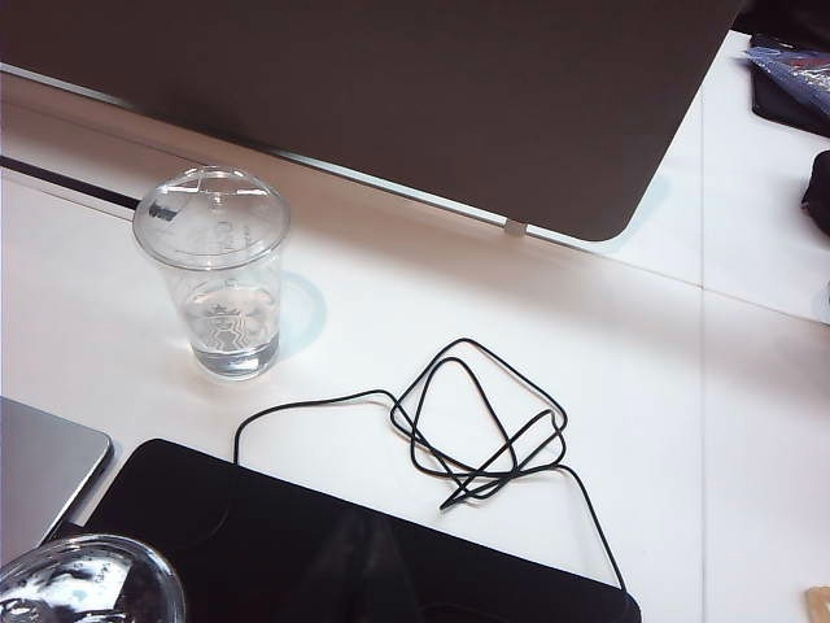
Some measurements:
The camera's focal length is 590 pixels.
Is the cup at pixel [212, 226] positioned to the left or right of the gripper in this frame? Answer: left
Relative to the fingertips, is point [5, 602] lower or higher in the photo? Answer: lower
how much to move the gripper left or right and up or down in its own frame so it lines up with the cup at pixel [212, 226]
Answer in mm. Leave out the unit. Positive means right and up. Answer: (-132, -71)
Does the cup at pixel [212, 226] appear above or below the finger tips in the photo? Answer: above
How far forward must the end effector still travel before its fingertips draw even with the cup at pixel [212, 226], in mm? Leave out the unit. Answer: 286
